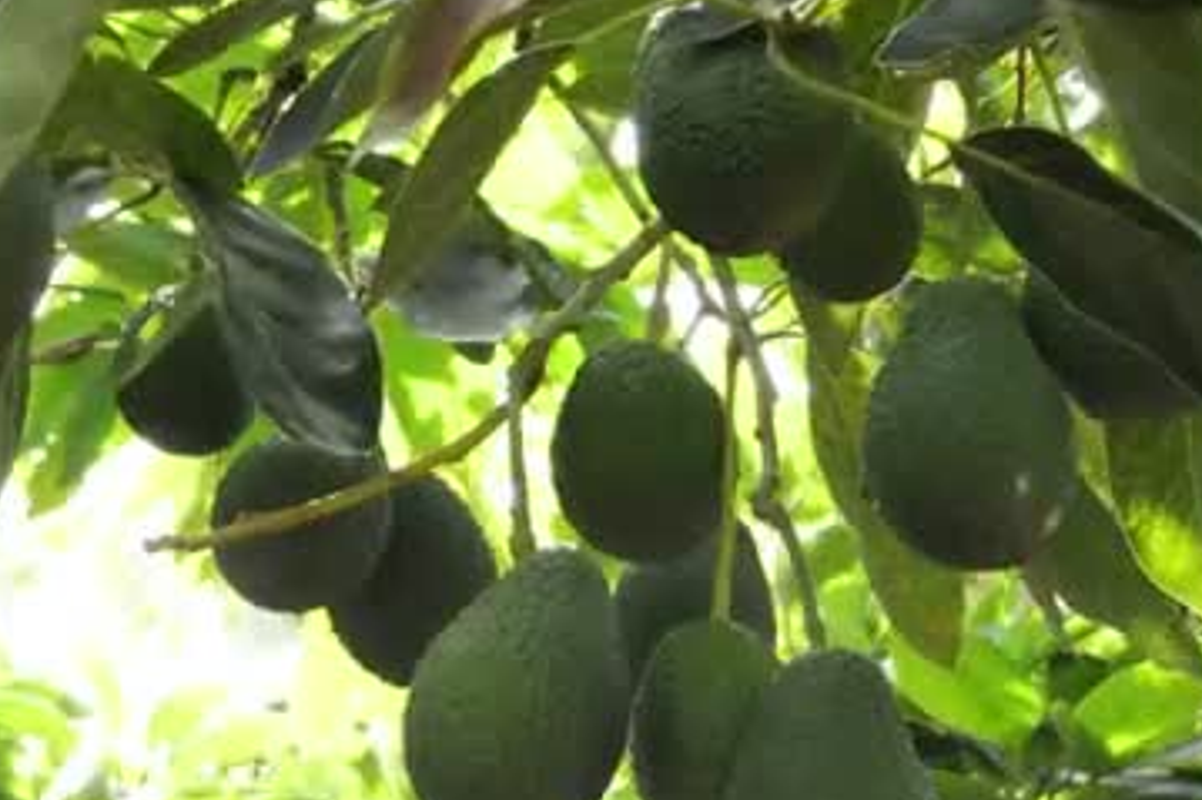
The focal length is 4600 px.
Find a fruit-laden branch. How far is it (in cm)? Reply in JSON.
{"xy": [460, 443], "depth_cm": 143.8}
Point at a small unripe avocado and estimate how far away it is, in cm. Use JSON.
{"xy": [520, 711], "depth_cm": 138.6}
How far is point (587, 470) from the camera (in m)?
1.426
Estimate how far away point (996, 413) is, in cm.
135.9
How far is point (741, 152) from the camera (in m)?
1.273
